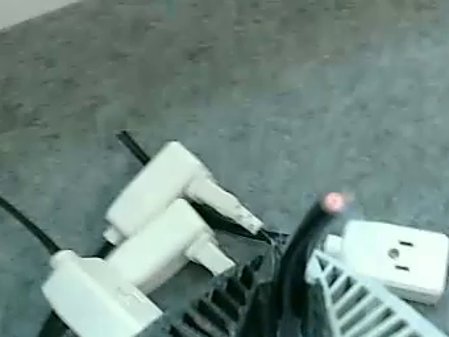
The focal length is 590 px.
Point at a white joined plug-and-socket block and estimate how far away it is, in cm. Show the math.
Pixel: (406, 257)
Opposite edges: (325, 248), (446, 270)
Apparent span = √((446 − 325)² + (270 − 248)²) = 123 px
Real span ≈ 5.4 cm
Depth = focal length × real span ÷ apparent span = 590 × 5.4 ÷ 123 = 25.9 cm
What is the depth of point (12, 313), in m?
0.277
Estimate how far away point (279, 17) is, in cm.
33.5
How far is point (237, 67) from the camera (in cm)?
32.4
